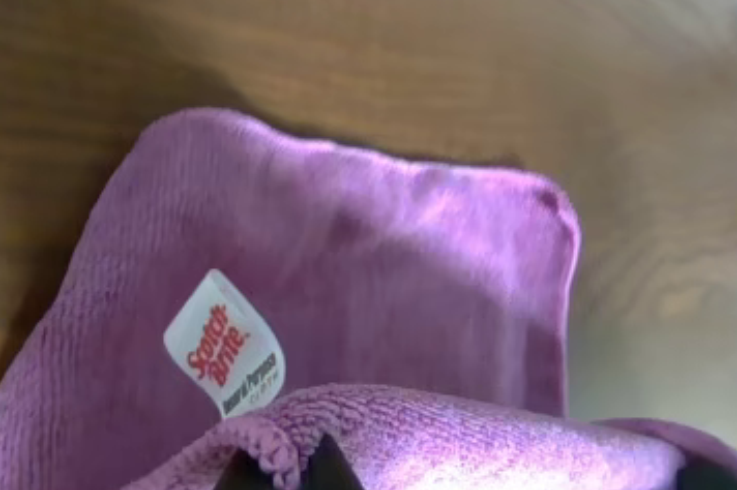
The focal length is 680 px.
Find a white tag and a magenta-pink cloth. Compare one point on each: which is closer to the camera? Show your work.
White tag: at (222, 344), depth ≈ 20.9 cm
Magenta-pink cloth: at (398, 259), depth ≈ 26.9 cm
Comparison: 20.9 < 26.9
Closer: white tag
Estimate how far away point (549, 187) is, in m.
0.344
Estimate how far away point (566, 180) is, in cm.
37.8
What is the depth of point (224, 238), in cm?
21.3
